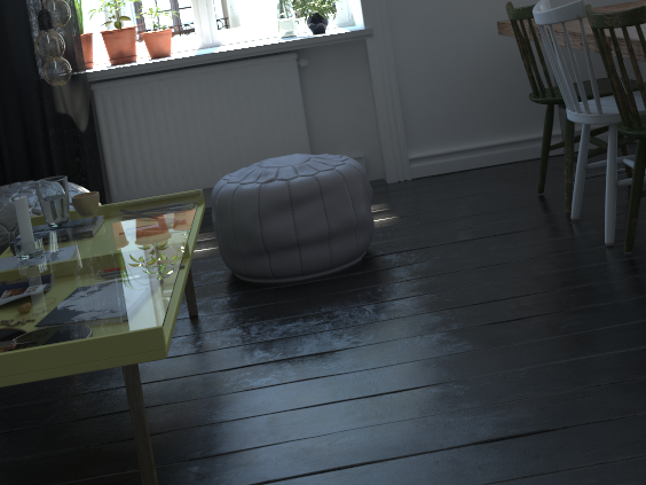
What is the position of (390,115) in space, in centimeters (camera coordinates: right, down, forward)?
(33, -62, 490)

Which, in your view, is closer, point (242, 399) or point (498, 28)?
point (242, 399)

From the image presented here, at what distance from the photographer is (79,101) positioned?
465 centimetres

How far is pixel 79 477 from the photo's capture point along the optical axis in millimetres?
2439

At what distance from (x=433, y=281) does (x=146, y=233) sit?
19.4ft

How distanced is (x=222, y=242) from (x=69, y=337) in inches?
235

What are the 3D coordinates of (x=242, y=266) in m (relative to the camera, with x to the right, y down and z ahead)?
(-0.29, 0.08, 3.70)

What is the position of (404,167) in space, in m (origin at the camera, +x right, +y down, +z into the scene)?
(0.40, -0.36, 4.97)

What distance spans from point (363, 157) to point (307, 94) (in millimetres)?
423

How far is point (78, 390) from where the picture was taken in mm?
2963

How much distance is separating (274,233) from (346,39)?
157 centimetres

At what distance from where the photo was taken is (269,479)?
227cm

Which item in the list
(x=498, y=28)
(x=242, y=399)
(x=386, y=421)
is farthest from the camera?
(x=498, y=28)

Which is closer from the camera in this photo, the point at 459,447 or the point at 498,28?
the point at 459,447

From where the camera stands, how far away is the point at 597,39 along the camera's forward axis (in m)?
3.06

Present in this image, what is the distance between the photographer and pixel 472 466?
86.3 inches

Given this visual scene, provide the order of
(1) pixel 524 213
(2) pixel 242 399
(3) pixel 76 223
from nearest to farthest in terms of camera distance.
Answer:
(2) pixel 242 399
(1) pixel 524 213
(3) pixel 76 223

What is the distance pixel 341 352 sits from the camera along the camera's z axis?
115 inches

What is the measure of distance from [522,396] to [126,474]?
3.04 ft

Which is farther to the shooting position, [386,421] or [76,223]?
[76,223]

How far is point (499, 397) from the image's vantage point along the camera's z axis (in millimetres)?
2479

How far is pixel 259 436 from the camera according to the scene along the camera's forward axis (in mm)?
2489

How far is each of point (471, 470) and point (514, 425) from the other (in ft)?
0.65
